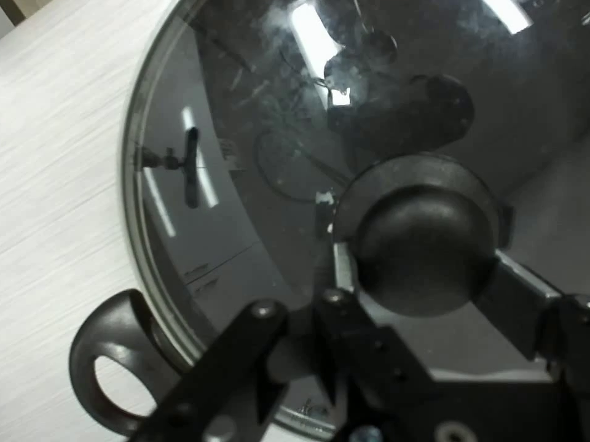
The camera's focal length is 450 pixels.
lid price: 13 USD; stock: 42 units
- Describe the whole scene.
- A black gripper reaches over a pot covered by a glass lid, with its fingers around the lid's black knob. The pot has a black looped side handle and sits on a light-colored surface. Lights and other surroundings are reflected in the glass.
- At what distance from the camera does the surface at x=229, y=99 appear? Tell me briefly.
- It's 20.7 cm away.
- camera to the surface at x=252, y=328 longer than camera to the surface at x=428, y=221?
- Nope
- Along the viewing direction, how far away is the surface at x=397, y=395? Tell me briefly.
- About 8.4 cm from the camera.
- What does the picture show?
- A black gripper is positioned at the black knob of a glass lid on a pot.
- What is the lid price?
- The lid price is 13 USD.
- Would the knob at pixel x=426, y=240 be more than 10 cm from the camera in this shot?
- Yep
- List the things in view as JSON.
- ["glass lid", "black round knob", "black pot handle", "black gripper", "light-colored table"]
